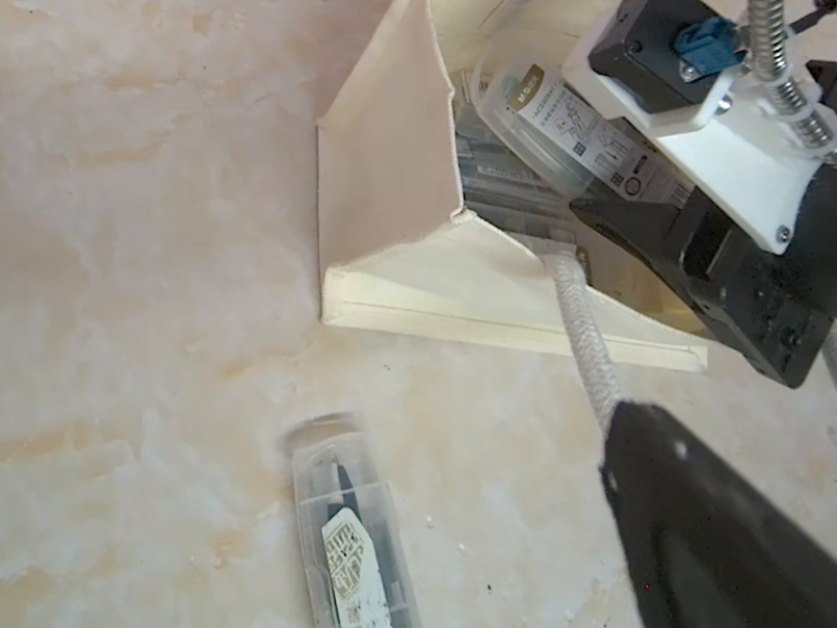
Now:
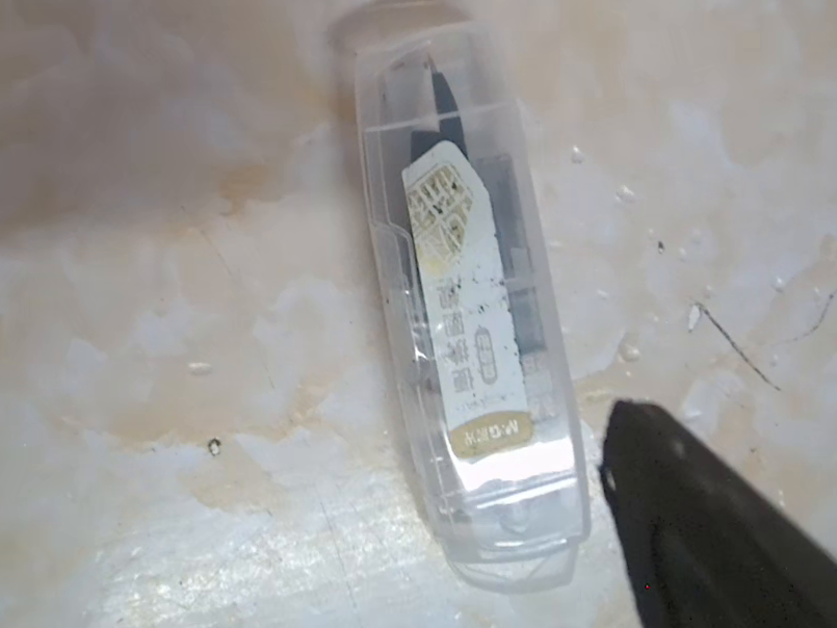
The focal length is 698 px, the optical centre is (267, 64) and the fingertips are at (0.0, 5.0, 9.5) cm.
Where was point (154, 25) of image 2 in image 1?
[177, 439]
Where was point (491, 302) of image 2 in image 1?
[379, 618]
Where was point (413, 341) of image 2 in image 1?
out of view
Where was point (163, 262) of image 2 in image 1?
[178, 603]
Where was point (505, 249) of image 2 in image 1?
[386, 582]
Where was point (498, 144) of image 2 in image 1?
[380, 514]
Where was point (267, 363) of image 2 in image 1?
out of view
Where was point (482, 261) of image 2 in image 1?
[372, 589]
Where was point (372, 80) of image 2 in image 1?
[303, 472]
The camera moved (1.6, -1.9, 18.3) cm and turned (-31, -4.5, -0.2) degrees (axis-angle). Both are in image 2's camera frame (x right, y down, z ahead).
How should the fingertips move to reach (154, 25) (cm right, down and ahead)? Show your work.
Same point in image 1: (177, 439)
Lens distortion: small
Corrected for the turn = (177, 439) rotated by (31, 4.5, 0.2) degrees = (240, 29)
Parallax in x = 240 - 154 = 86 px
Pixels from centre = 240 - 267 = -27 px
Depth = (focal length × move right - pixels from centre × move ahead) / parallax = (698 × 1.6 - (-27) × 18.3) / 86 = (1116.8 - (-494.1)) / 86 = 1610.9 / 86 = 18.7 cm
Right of the camera = (x - centre x) × depth / focal length = (154 - 267) × 18.7 / 698 = -3.0 cm
Down from the camera = (y - centre y) × depth / focal length = (25 - 64) × 18.7 / 698 = -1.0 cm
Offset = (right, down, depth) - fingertips = (-3.0, -1.0, 18.7) - (0.0, 5.0, 9.5) = (-3.0, -6.0, 9.2) cm
Between the fingers? no
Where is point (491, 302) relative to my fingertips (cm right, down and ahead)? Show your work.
Same point in image 1: (379, 618)
Lens distortion: small, but non-square pixels can throw off triangulation
Depth ≈ 17.7 cm
Right of the camera ≈ 5.7 cm
Down from the camera ≈ 5.6 cm
Offset = (right, down, depth) - fingertips = (5.7, 5.6, 17.7) - (0.0, 5.0, 9.5) = (5.7, 0.6, 8.2) cm
Between the fingers? no
